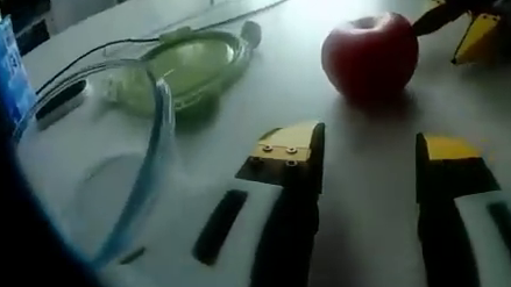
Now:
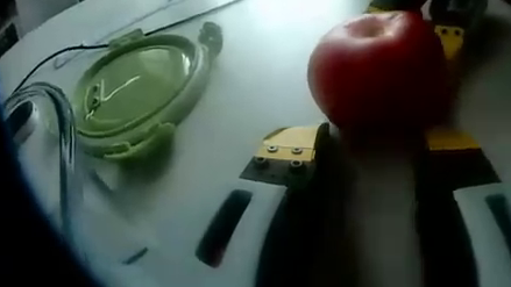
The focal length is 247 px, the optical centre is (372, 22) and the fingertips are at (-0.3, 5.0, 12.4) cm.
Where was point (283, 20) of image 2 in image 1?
[314, 22]
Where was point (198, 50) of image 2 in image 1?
[241, 43]
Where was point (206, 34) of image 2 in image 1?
[247, 31]
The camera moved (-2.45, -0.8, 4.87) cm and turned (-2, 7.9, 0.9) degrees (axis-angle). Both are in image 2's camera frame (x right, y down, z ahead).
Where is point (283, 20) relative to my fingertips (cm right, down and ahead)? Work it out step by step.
In image 1: (314, 22)
Lens distortion: small
Corrected for the turn = (314, 22) rotated by (2, -7.9, -0.9) degrees = (277, 14)
Parallax in x = 277 − 283 = -6 px, too small to triangulate
Depth ≈ 26.6 cm
Right of the camera ≈ -10.0 cm
Down from the camera ≈ -0.2 cm
From the fingertips = (right, down, depth) − fingertips = (-10.0, -0.2, 26.6) − (-0.3, 5.0, 12.4) = (-9.7, -5.2, 14.2) cm
Between the fingers? no
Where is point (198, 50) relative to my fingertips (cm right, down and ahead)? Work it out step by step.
In image 1: (241, 43)
Lens distortion: too large to triangulate
Depth ≈ 17.6 cm
Right of the camera ≈ -15.2 cm
Down from the camera ≈ 2.5 cm
From the fingertips = (right, down, depth) − fingertips = (-15.2, 2.5, 17.6) − (-0.3, 5.0, 12.4) = (-14.9, -2.5, 5.2) cm
Between the fingers? no
